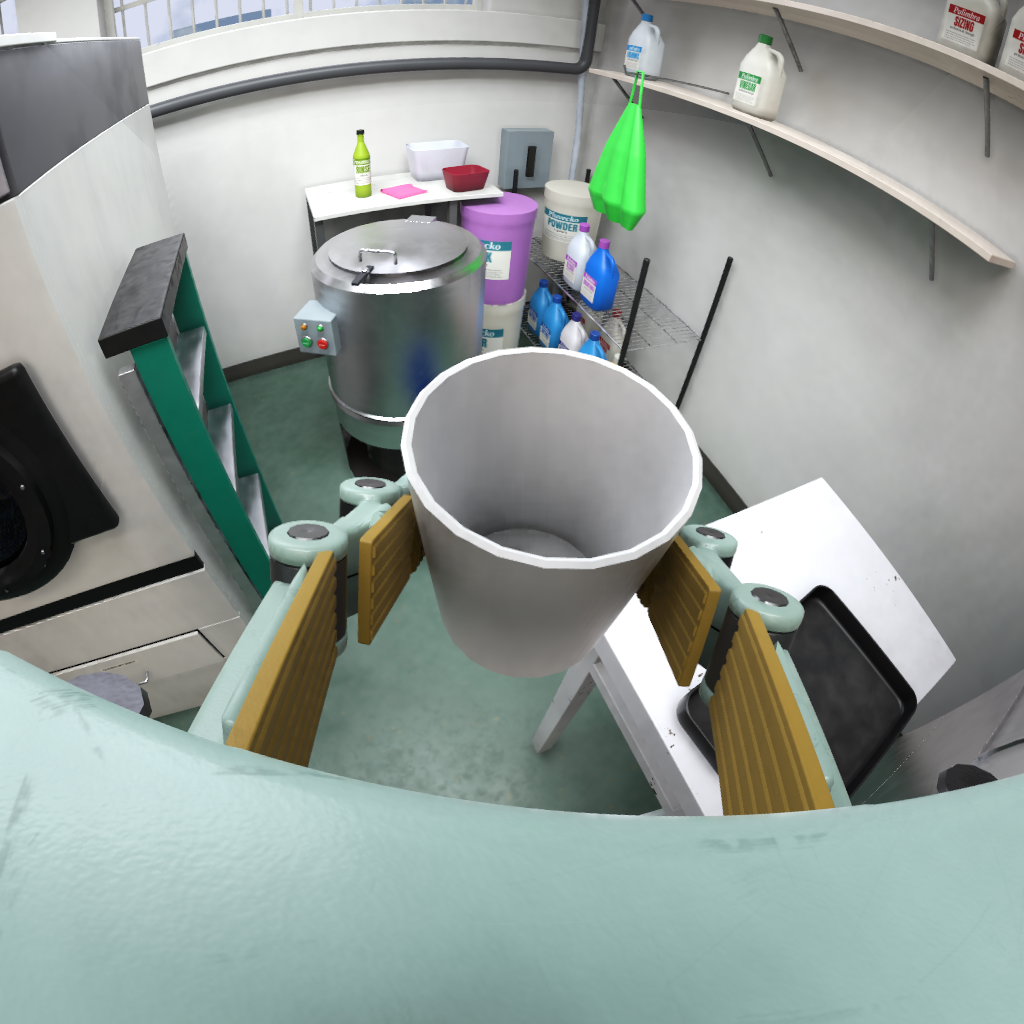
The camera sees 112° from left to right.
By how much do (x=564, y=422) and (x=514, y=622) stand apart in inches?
3.23

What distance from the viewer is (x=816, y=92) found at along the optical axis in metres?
1.102

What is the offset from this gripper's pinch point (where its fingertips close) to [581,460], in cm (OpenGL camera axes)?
(1.9, 2.9, -0.9)

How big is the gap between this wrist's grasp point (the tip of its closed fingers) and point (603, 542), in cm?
4.0

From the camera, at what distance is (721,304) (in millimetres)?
1930

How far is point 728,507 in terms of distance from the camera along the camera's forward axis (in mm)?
2277

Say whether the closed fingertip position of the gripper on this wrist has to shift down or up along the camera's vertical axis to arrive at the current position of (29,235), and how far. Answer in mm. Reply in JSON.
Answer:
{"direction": "up", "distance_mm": 380}

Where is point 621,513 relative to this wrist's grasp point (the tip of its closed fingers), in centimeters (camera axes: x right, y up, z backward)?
(3.5, 0.8, -0.7)

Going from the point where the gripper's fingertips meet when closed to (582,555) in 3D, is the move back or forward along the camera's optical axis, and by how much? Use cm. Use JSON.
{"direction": "forward", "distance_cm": 4.3}

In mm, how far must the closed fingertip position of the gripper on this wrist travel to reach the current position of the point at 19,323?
828

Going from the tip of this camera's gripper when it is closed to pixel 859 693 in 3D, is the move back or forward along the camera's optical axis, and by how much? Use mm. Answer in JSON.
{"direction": "forward", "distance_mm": 475}

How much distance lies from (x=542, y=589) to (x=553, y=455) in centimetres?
9.0

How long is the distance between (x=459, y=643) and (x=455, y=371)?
0.107 metres

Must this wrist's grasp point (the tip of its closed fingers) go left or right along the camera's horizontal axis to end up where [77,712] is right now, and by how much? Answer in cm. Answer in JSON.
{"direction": "left", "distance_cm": 4.1}

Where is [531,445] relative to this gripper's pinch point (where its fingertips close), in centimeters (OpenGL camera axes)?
(-0.1, 3.5, -0.9)

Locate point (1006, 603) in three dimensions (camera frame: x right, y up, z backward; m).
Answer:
(1.498, -0.277, -1.064)

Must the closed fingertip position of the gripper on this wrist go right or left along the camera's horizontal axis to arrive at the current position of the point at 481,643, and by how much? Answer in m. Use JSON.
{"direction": "left", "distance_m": 0.020}

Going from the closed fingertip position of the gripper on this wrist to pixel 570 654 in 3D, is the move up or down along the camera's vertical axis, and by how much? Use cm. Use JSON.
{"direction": "down", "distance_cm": 4.5}

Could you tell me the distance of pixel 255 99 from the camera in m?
1.534

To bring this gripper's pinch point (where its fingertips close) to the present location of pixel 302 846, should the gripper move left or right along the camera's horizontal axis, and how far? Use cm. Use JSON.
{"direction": "left", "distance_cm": 2.1}
